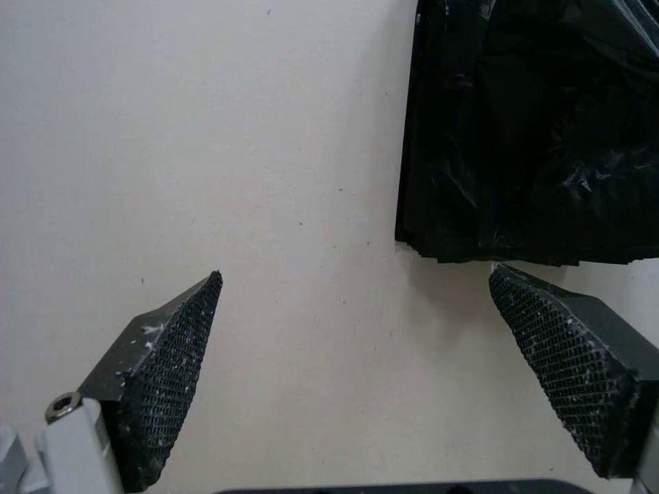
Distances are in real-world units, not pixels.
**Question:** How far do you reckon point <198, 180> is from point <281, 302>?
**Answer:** 193 mm

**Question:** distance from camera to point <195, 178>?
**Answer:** 512 mm

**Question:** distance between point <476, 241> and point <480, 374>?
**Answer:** 208 mm

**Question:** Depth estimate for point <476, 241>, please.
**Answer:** 439 mm

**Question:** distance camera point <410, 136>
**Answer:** 488 mm

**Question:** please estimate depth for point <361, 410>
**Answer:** 561 mm

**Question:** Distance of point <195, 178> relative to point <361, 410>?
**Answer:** 387 mm

